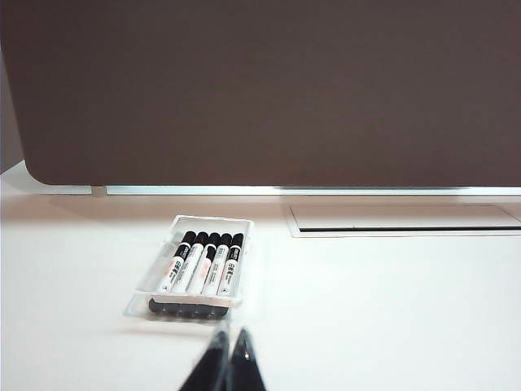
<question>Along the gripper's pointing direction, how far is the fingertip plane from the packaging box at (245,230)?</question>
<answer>34.5 centimeters</answer>
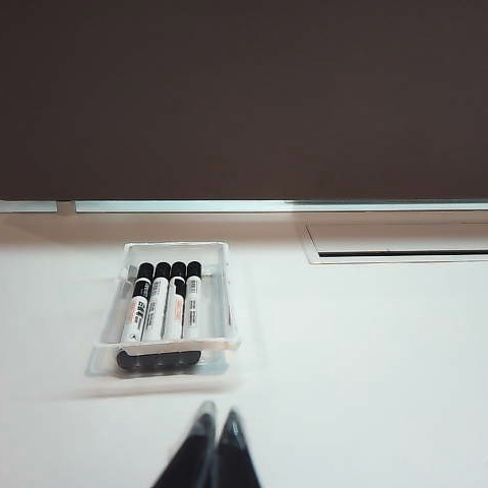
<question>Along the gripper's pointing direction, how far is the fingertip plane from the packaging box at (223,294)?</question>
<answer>28.1 centimeters</answer>
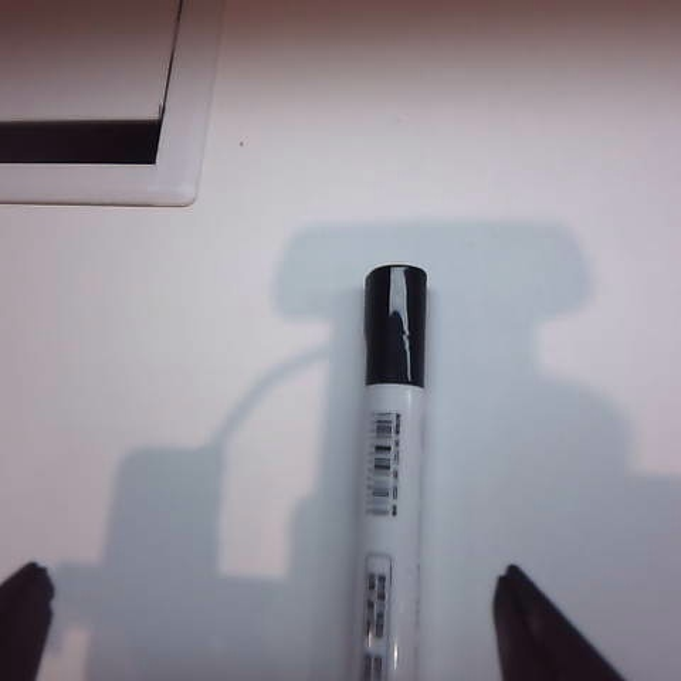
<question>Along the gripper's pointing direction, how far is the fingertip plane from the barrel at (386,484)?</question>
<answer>5.1 centimeters</answer>
